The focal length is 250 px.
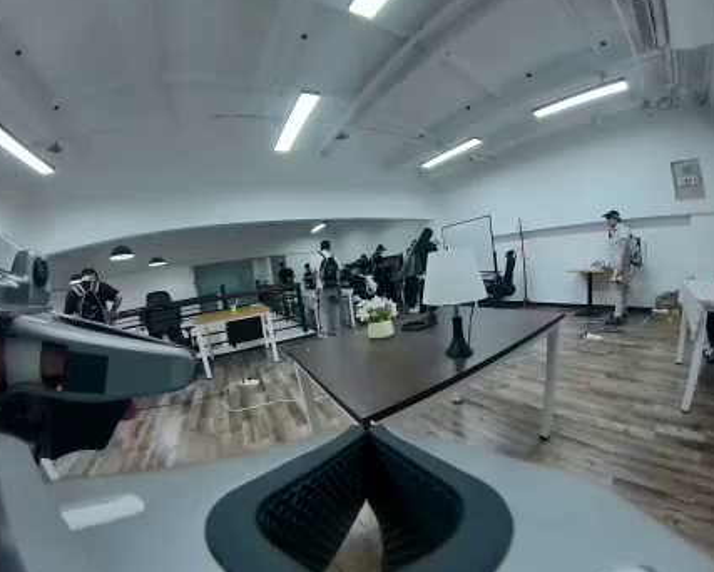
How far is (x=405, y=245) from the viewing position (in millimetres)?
5810

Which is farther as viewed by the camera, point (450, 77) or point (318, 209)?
point (318, 209)

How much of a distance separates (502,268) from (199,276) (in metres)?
5.52

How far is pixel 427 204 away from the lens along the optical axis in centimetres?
553.7

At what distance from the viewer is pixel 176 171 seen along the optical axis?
346.3cm

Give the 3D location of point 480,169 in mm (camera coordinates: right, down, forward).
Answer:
(2375, -2309, 4412)

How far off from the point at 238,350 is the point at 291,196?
9.049 feet

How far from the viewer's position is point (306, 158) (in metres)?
4.38

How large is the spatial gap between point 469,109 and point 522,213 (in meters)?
1.96

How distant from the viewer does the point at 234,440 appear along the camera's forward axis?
1500 millimetres

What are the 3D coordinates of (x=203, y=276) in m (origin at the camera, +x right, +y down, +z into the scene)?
(-2.726, -0.191, 4.158)

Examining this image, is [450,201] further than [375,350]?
Yes

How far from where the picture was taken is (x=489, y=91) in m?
2.75

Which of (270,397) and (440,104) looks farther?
(440,104)

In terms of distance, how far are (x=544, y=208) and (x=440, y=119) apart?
7.349ft

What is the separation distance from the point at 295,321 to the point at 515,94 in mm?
5069

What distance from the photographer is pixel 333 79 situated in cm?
274.6

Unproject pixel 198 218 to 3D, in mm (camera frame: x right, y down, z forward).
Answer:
(-2566, -1116, 3725)

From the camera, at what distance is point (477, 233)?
3.71 meters

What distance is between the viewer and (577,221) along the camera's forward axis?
3082mm

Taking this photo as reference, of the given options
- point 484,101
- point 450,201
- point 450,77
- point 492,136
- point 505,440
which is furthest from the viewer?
point 450,201

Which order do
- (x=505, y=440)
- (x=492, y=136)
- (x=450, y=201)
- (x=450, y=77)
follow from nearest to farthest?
(x=505, y=440) → (x=450, y=77) → (x=492, y=136) → (x=450, y=201)

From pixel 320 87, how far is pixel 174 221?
2927mm
